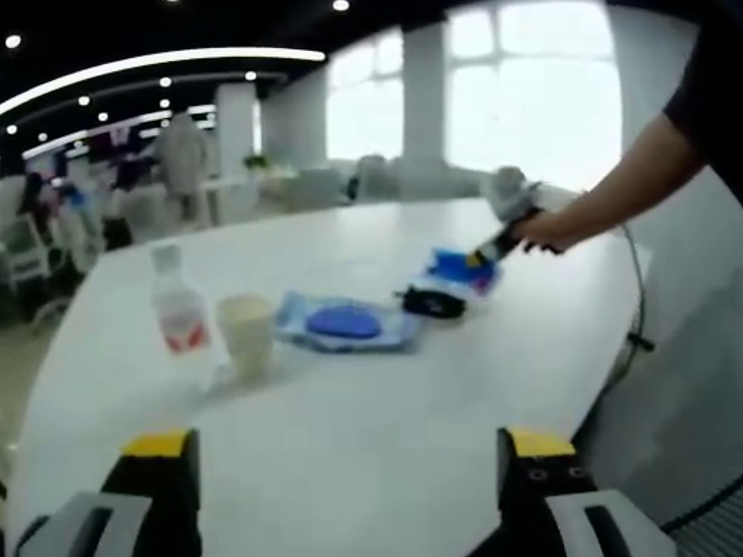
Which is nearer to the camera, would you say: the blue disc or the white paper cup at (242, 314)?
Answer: The white paper cup
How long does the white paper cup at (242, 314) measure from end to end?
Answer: 10.0 cm
